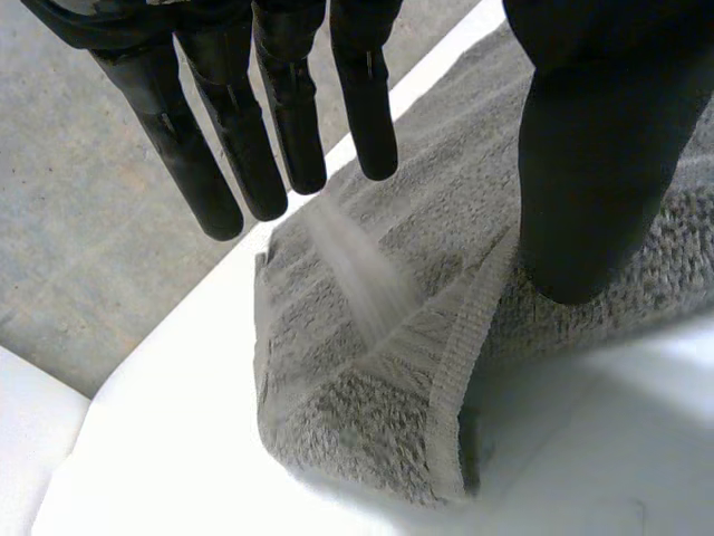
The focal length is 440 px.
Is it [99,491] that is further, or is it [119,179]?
[119,179]

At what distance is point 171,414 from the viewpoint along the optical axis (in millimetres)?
321

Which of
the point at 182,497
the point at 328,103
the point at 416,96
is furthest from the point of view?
the point at 328,103

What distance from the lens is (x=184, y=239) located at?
591 millimetres

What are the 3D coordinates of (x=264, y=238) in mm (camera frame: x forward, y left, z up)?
(517, 110, 39)

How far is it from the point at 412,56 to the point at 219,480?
63.0 centimetres

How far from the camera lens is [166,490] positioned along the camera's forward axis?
0.798 ft

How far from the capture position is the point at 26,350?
548mm

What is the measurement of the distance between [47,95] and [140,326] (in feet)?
0.983

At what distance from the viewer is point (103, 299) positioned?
569mm

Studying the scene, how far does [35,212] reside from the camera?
52.2 cm

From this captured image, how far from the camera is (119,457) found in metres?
0.330

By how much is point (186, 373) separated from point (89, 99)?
0.373m

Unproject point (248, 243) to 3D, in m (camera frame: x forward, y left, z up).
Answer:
(0.564, 0.141, 0.036)

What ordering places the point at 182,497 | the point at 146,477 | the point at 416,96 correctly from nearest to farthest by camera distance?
the point at 182,497 < the point at 146,477 < the point at 416,96

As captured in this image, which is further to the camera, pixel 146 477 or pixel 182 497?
pixel 146 477

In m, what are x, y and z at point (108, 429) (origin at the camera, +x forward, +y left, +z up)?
(0.407, 0.234, -0.148)

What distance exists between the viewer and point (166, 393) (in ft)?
1.191

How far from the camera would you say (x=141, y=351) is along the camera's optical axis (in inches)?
21.97

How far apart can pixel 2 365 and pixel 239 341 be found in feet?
1.190

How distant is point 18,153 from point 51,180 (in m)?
0.042

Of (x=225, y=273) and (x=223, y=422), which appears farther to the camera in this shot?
(x=225, y=273)

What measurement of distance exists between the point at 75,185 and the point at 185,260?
0.157 m
